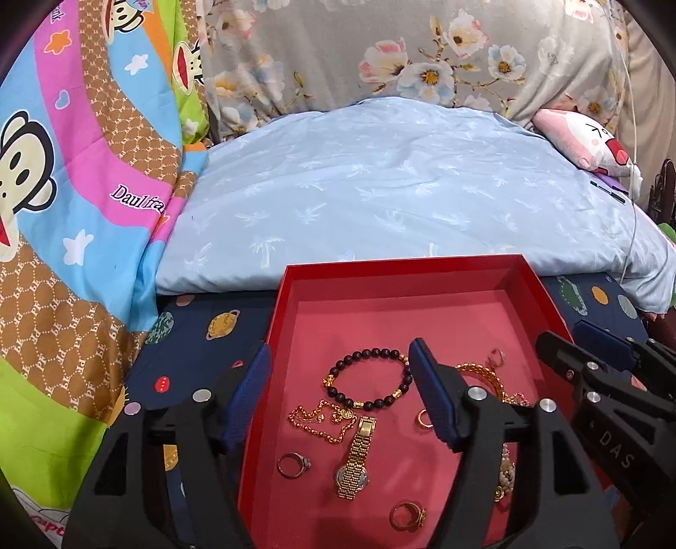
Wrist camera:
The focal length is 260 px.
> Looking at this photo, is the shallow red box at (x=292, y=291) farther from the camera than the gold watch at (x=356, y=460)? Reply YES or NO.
YES
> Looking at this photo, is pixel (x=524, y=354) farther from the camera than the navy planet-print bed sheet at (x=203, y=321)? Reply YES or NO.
NO
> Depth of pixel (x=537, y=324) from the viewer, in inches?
About 7.3 inches from the camera.
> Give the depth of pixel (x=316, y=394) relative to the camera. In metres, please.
0.191 metres.
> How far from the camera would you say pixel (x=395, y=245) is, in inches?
Maybe 10.6 inches.
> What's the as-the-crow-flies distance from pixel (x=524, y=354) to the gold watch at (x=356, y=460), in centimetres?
approx 17.4 centimetres
